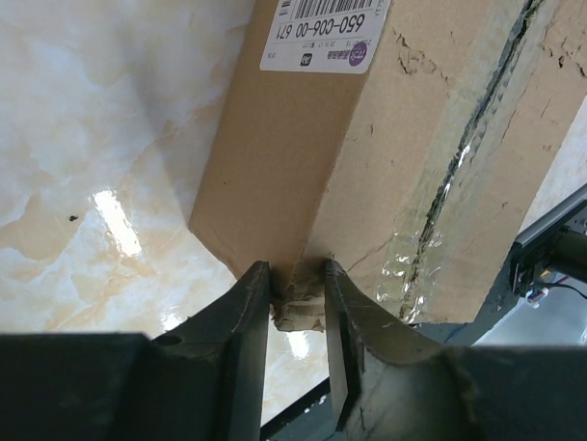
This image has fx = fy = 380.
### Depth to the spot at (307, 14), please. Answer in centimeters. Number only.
15.3

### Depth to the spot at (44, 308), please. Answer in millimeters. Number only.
193

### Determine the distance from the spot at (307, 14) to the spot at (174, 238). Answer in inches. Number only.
5.4

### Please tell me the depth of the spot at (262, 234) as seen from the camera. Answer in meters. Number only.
0.154

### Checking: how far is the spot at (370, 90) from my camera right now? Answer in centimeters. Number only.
12.5

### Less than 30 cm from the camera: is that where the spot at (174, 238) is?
Yes

